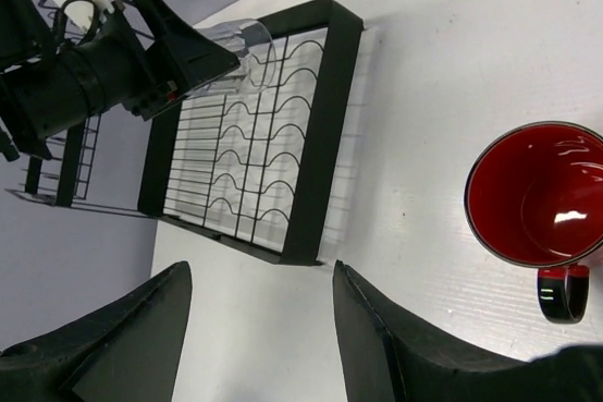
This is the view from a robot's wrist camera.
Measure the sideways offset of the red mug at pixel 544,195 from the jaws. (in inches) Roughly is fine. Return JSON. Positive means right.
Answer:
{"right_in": 8}
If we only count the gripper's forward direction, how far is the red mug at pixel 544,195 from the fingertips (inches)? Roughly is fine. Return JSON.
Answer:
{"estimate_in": 5}
